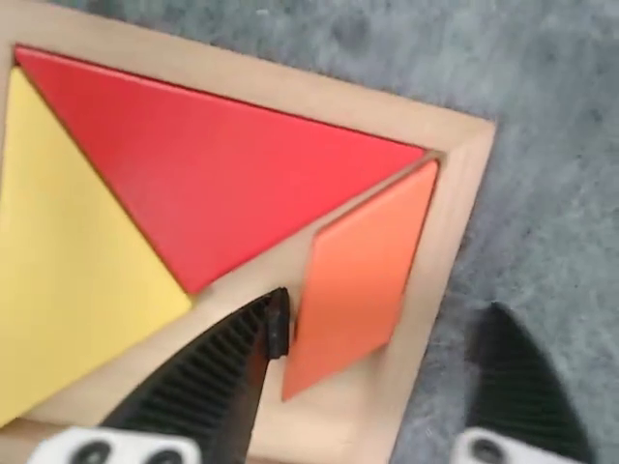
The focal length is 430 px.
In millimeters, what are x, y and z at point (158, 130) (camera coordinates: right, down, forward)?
(-37, -23, 100)

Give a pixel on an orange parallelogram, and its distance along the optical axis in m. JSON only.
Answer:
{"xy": [363, 281], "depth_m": 0.113}

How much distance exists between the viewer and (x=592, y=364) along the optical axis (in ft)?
0.419

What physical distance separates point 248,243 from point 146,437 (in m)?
0.048

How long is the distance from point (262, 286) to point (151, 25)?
69mm

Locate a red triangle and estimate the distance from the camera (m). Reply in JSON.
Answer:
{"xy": [213, 174], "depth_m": 0.103}

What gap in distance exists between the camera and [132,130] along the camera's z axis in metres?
0.100

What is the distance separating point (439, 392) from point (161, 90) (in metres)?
0.110

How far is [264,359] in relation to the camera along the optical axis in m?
0.108

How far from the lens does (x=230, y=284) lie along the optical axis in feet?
0.384

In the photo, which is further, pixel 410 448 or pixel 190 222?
pixel 410 448

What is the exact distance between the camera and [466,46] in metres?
0.106

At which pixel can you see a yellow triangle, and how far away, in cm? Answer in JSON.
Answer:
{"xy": [68, 261], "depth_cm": 10.7}

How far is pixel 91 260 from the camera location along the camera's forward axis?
0.107m

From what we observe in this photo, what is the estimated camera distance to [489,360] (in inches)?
3.78

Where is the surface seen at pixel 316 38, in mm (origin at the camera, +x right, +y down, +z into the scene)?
(0, -46, 105)

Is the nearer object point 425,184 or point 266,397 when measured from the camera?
point 425,184

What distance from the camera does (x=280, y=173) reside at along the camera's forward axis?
103 mm

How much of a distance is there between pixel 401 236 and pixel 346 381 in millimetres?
46
